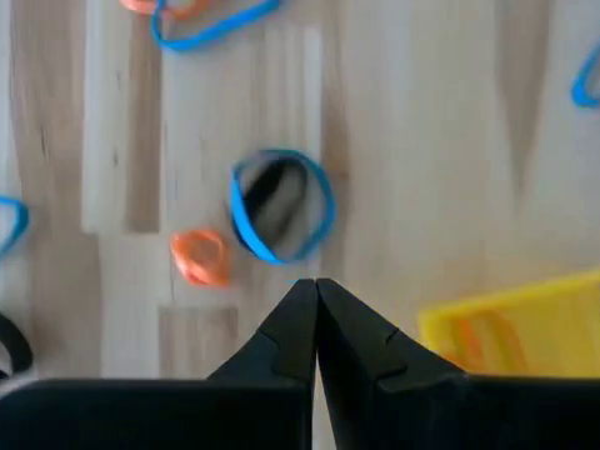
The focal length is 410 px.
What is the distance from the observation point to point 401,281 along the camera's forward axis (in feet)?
0.713

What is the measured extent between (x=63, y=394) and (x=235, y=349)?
0.623 ft

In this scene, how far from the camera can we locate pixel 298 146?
8.65 inches

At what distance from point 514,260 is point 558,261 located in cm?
2.3

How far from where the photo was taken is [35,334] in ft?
0.703

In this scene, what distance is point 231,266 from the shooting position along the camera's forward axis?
21.7 cm

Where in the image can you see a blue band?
(281, 205)

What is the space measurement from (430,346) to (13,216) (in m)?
0.237

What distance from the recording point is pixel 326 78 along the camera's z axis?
22.1cm

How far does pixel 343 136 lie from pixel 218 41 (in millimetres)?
87

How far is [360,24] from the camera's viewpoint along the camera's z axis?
222 millimetres

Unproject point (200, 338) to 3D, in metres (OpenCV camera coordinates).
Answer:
(-0.054, 0.061, 0.215)

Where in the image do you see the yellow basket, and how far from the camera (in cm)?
(579, 328), 21.5 cm

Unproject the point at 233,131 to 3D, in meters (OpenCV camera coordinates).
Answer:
(-0.037, -0.051, 0.220)

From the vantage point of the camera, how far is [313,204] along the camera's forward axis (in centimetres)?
21.8

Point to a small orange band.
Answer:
[201, 255]

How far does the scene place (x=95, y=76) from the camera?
0.220 meters
